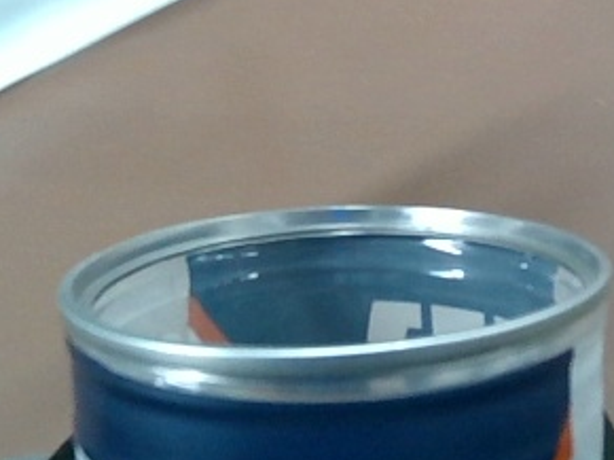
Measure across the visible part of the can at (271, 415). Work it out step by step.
True span ≈ 7.0 cm
Endpoints: (75, 415), (602, 415)
Span in the image = 602 - 75 = 527 px
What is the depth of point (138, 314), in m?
0.14
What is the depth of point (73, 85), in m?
0.61
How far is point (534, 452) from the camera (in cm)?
10.1
